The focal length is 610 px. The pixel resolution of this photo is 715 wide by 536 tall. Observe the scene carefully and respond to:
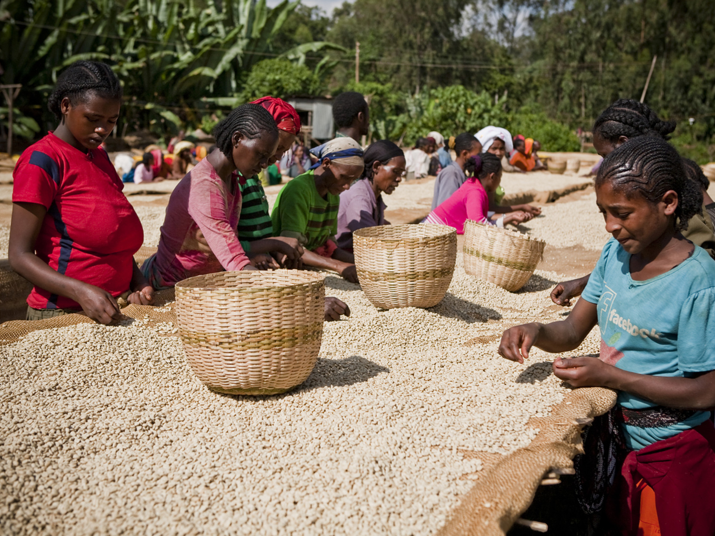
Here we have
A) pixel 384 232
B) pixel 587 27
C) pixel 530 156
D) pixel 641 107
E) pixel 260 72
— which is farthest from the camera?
pixel 587 27

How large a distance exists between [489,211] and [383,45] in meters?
36.0

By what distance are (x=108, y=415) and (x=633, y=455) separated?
1735 millimetres

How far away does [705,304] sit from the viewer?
1693 mm

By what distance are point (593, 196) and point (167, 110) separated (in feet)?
46.5

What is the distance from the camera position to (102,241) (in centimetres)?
250

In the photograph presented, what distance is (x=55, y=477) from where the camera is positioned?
5.61 feet

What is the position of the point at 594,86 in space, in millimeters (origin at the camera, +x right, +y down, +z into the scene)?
(12610, -9617, 32492)

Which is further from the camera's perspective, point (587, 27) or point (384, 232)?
point (587, 27)

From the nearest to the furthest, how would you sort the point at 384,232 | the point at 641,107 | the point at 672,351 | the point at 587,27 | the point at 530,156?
the point at 672,351 → the point at 641,107 → the point at 384,232 → the point at 530,156 → the point at 587,27

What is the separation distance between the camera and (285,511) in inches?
62.6

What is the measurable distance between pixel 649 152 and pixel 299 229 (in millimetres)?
2292

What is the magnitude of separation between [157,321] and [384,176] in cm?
197

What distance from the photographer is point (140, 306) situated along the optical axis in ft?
9.41

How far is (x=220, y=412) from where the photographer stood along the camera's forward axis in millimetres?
2108

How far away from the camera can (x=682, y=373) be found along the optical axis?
181cm

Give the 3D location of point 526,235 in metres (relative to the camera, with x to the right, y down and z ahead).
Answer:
(1.19, -0.23, 4.30)

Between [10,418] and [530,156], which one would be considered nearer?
[10,418]

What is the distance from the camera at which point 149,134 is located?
20364 millimetres

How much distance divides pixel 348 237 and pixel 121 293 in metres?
1.90

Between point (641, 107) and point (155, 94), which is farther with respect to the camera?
point (155, 94)

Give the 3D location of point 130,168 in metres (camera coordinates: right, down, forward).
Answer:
(-4.69, -2.06, 12.66)

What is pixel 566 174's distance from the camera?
14.9 m
